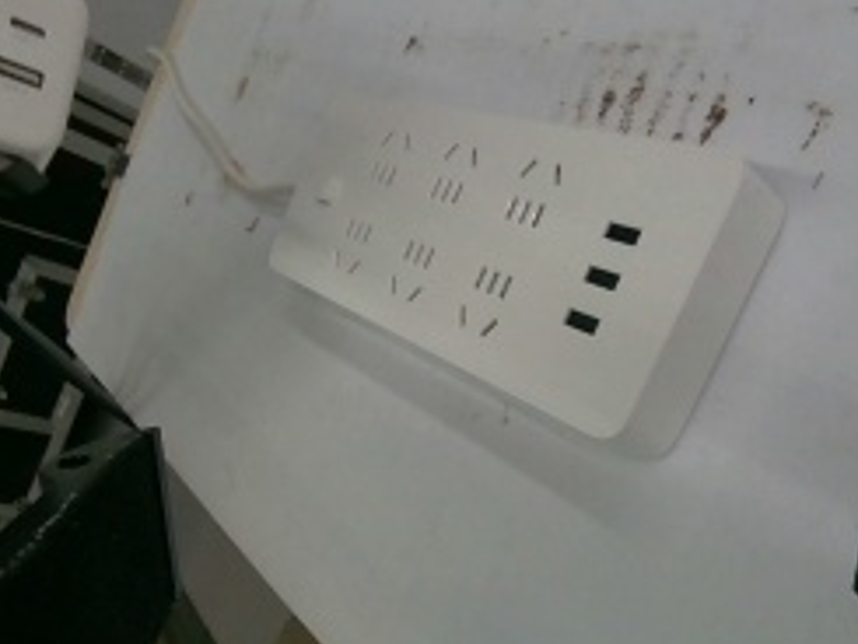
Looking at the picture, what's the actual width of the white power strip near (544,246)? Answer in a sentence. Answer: It measures about 84 millimeters.
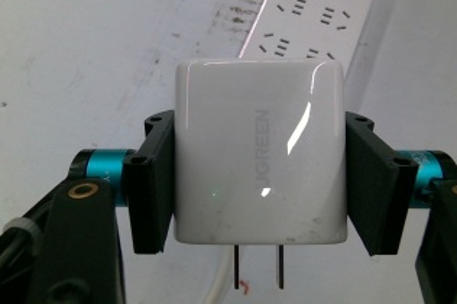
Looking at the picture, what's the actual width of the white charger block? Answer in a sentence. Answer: It measures about 49 millimeters.
